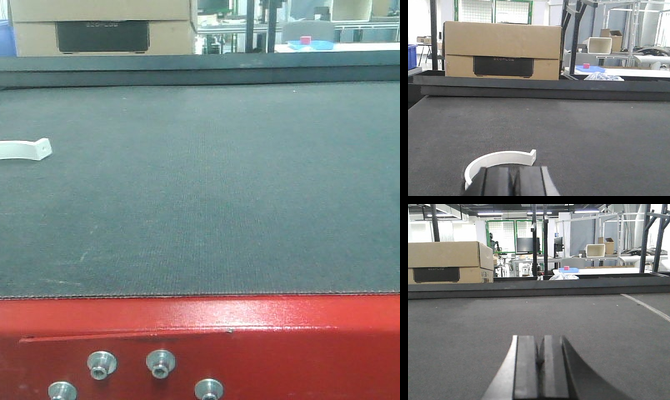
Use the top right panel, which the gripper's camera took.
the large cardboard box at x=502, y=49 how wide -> 21.7cm
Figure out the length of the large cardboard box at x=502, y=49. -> 47.4cm
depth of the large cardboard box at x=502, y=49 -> 105.6cm
